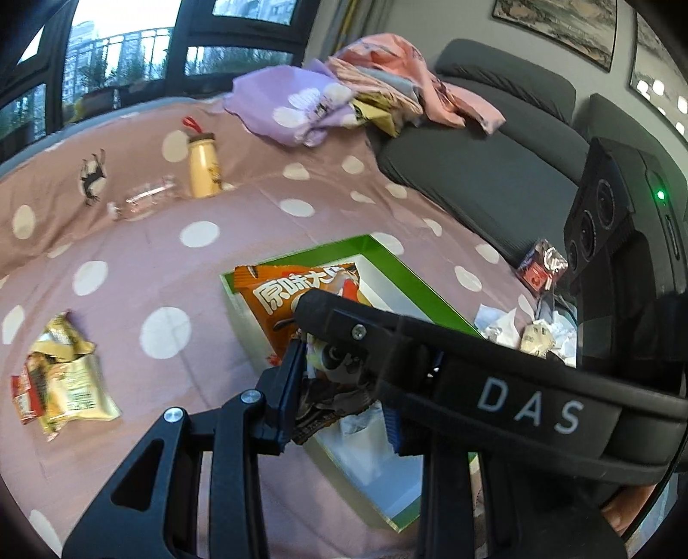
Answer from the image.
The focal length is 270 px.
[request] Tell me the distance from the viewpoint to the spot at pixel (x=248, y=181). [m]
[reply] ~0.550 m
[request] At which pixel can you see a yellow bottle, and how far away, in m?
[reply] (x=204, y=166), 0.448 m
[request] Could you estimate how far the dotted pink bedspread near (x=215, y=207) is from the camera (m)?
[reply] ~0.445 m
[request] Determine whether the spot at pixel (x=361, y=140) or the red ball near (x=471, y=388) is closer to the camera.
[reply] not found
